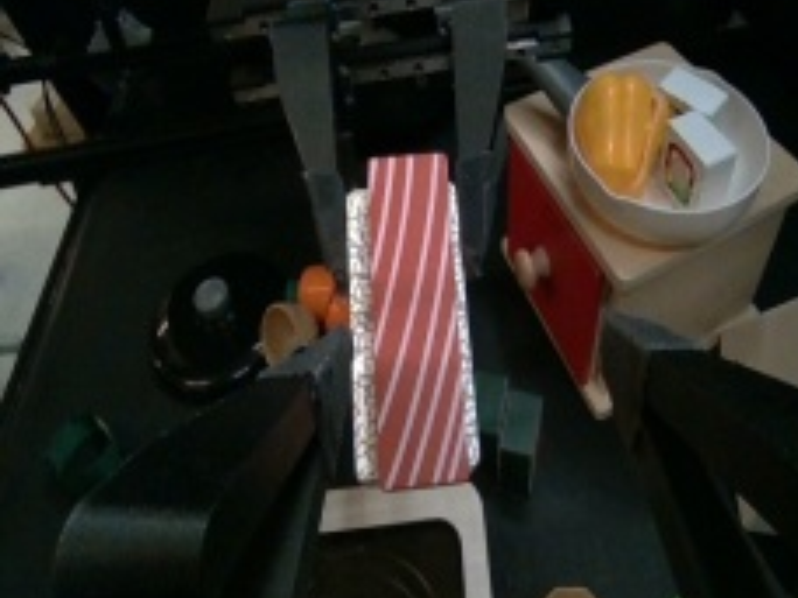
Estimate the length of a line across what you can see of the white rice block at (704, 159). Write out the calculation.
Actual span: about 3.9 cm
Edge pixels: (663, 159), (733, 159)
Apparent span = 733 - 663 = 70 px
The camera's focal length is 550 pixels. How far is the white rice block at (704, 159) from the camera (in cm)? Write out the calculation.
Distance from the camera = focal length * actual span / apparent span = 550 * 3.9 / 70 = 30.6 cm
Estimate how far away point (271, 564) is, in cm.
10.8
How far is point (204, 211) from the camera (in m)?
0.571
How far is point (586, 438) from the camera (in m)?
0.387
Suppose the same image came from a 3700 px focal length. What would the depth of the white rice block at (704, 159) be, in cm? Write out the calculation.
Distance from the camera = focal length * actual span / apparent span = 3700 * 3.9 / 70 = 206.1 cm
